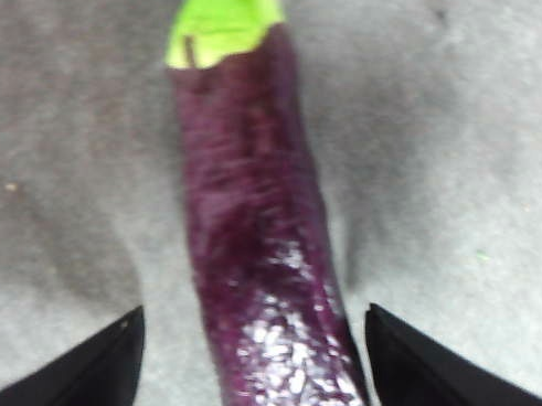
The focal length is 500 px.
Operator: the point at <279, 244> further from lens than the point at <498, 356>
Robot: no
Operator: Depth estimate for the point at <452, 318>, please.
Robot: 15 cm
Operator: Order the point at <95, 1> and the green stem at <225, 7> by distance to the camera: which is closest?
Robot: the green stem at <225, 7>
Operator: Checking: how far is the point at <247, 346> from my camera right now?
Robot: 11 cm
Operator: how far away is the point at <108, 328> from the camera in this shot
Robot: 11 cm
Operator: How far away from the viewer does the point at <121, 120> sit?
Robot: 13 cm
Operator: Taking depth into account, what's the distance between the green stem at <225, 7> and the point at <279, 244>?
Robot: 5 cm
